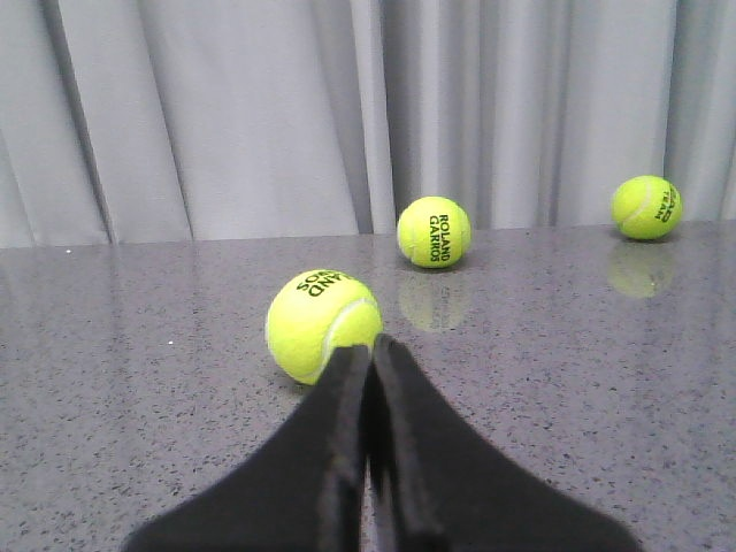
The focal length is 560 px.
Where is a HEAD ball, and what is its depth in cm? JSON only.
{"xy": [648, 207], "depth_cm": 55.6}
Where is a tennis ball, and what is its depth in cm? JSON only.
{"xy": [323, 324], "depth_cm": 30.5}
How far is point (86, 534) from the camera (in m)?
0.23
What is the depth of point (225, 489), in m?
0.07
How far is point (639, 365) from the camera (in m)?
0.34
